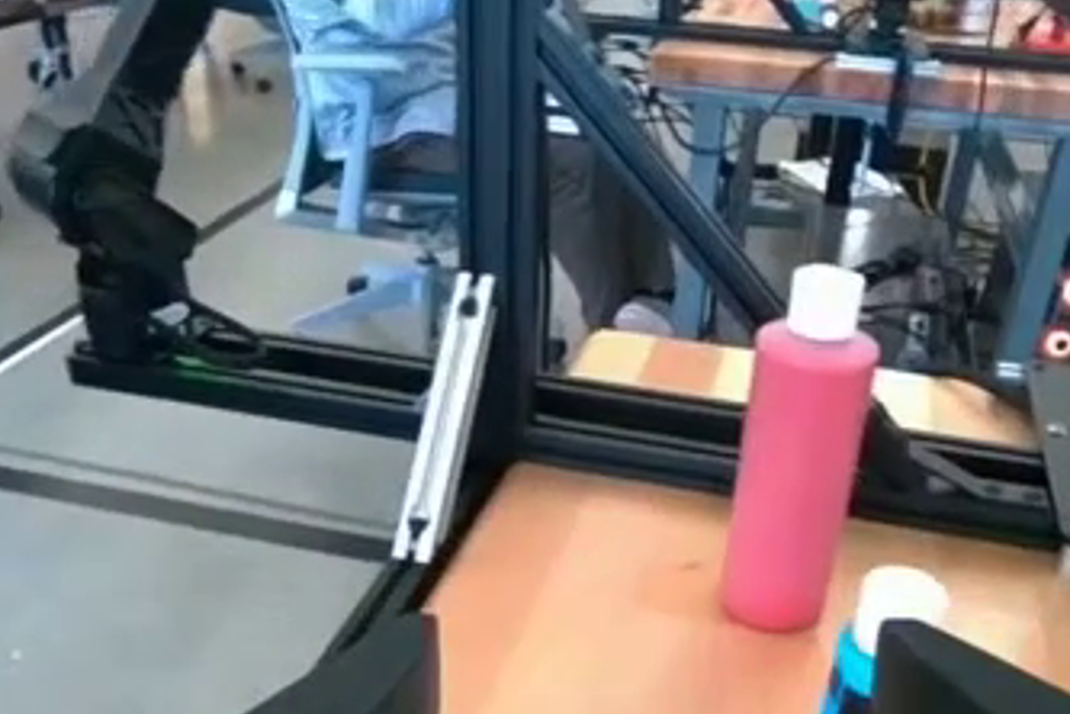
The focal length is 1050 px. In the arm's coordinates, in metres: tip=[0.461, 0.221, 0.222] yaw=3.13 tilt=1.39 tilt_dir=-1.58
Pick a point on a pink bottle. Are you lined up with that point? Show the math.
Pink bottle: at (795, 480)
Going straight down, the gripper lands: below the image
Offset right in the image: about 0.083 m
Offset up in the image: about 0.290 m
Image right, in the arm's axes = (cos(yaw), sin(yaw)) = (cos(3.13), sin(3.13)) = (-1.000, 0.012)
Image up, in the arm's axes = (-sin(yaw), cos(yaw)) = (-0.012, -1.000)
Move = offset right * image right + offset up * image up = 0.083 * (-1.000, 0.012) + 0.290 * (-0.012, -1.000) = (-0.086, -0.289) m
Goal = tip + move = (0.461, 0.221) + (-0.086, -0.289) = (0.375, -0.068) m
Length of the move = sqrt((-0.086)^2 + (-0.289)^2) = 0.302 m
Lined up (within 0.02 m)? 0.302 >= 0.02, so no
